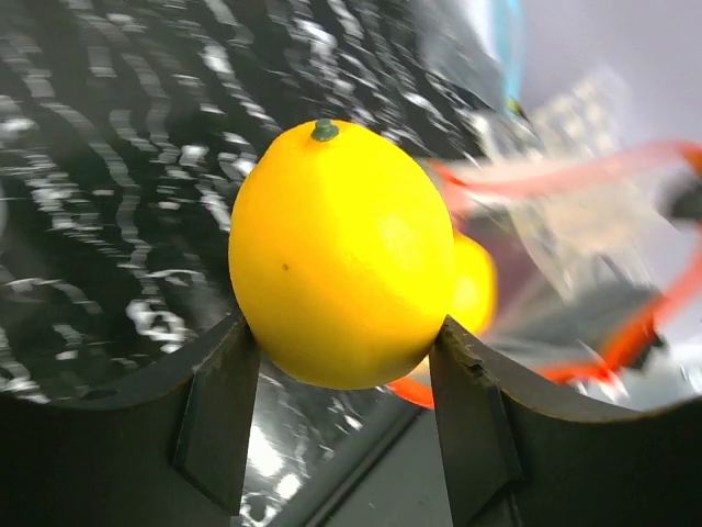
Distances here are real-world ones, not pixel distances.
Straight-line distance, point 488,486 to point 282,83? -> approx. 430 mm
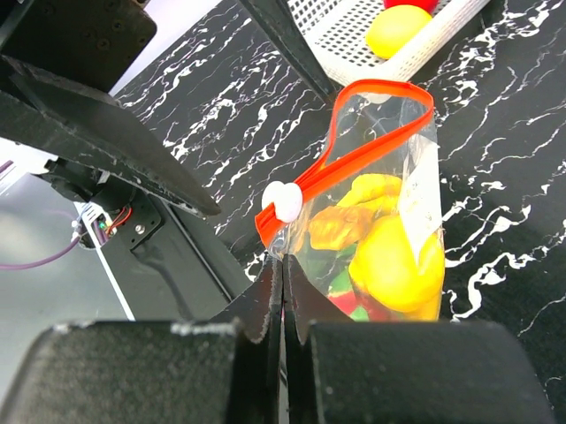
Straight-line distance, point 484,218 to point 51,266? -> approx. 643 mm
